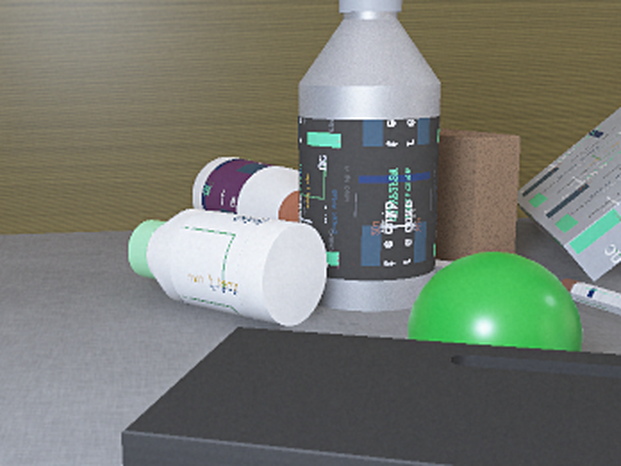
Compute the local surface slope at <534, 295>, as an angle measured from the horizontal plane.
48°
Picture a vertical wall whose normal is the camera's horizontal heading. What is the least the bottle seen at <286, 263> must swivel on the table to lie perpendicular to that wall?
52°
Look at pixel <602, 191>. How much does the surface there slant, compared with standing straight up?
49°
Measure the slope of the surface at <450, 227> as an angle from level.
90°
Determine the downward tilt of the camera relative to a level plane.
11°
